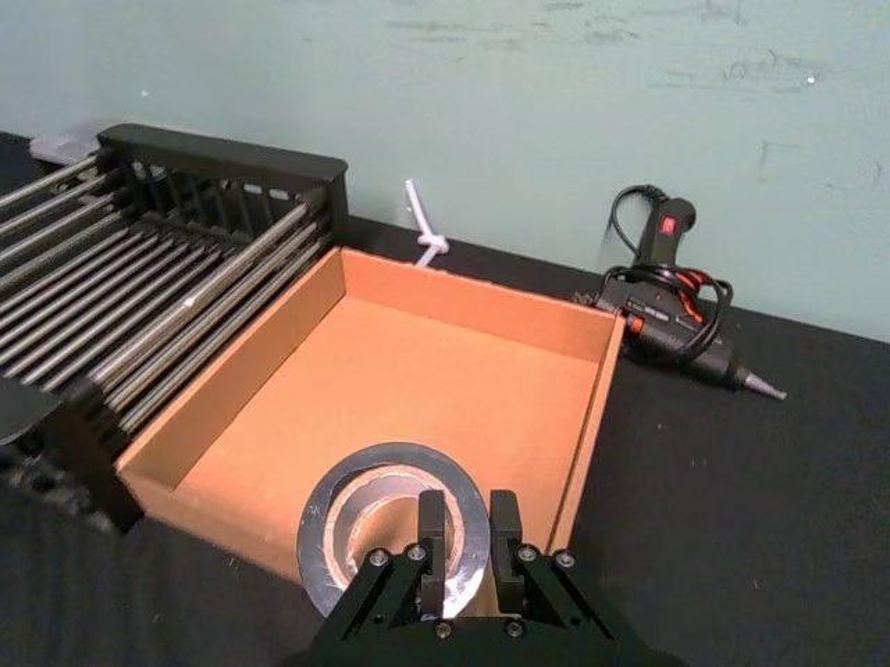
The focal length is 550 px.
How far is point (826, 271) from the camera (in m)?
0.376
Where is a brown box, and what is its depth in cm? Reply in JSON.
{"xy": [378, 350], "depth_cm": 36.3}
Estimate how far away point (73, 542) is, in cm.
26.1
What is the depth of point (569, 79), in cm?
36.4
